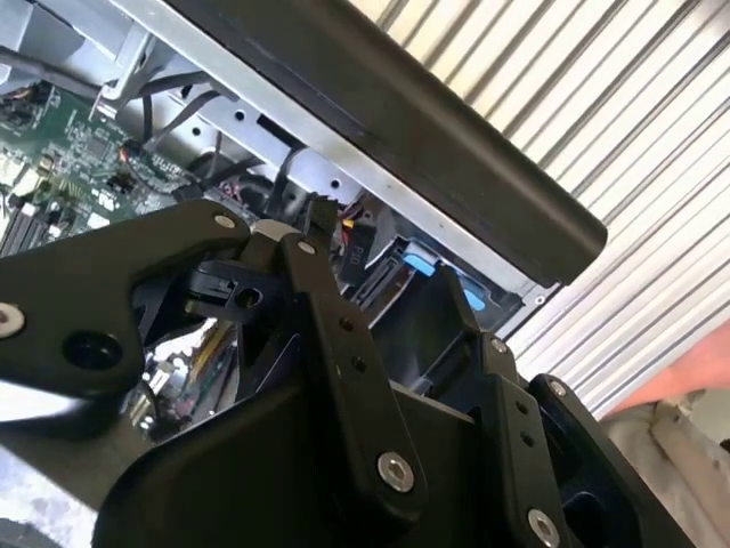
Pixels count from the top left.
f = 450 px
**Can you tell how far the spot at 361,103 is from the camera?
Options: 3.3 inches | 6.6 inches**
6.6 inches

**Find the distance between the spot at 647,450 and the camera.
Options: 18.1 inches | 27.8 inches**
27.8 inches

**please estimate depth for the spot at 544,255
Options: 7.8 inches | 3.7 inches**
7.8 inches

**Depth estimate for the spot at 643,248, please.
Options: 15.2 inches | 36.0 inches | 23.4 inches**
15.2 inches

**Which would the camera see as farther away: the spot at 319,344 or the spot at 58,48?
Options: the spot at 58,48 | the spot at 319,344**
the spot at 58,48

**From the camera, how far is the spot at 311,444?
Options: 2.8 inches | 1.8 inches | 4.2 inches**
2.8 inches

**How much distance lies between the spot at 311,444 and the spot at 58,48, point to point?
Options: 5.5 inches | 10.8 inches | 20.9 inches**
10.8 inches

